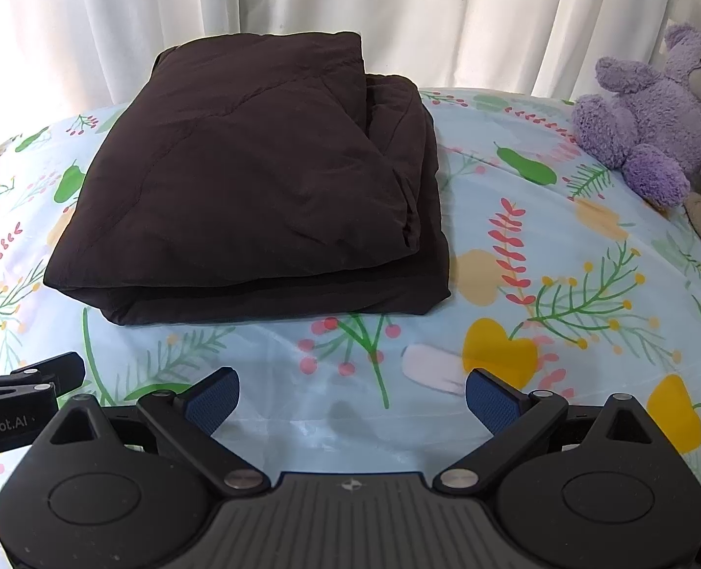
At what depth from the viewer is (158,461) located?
55mm

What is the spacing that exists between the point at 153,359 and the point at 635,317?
41.1 centimetres

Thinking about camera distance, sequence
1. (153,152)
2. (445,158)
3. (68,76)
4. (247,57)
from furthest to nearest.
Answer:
1. (68,76)
2. (445,158)
3. (247,57)
4. (153,152)

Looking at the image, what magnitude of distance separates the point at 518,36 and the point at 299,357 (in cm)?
70.2

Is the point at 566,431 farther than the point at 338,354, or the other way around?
the point at 338,354

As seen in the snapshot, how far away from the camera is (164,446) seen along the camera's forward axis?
67mm

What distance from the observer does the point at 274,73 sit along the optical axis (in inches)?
9.88

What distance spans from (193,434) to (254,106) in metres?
0.222

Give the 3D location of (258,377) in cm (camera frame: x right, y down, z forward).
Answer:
(-6.0, 6.1, 23.0)

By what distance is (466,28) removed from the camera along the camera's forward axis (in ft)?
1.767

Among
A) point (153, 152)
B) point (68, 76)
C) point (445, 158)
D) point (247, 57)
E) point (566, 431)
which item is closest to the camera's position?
point (566, 431)

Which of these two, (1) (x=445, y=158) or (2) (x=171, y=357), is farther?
(1) (x=445, y=158)

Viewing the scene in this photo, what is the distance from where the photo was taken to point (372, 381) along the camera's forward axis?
0.231 meters

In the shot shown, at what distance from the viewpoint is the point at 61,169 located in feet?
1.356

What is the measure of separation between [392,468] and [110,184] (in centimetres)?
25.2

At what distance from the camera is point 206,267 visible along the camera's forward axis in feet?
0.659

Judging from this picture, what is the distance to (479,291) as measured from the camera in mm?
277

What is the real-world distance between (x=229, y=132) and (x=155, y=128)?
0.060 meters

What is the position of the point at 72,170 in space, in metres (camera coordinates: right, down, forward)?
(-0.413, -0.169, 0.407)

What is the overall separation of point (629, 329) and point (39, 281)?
571mm

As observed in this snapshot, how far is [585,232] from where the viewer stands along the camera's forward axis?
12.79 inches

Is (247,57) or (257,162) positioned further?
(247,57)

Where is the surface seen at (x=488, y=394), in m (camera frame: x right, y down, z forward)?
(0.044, 0.035, 0.107)
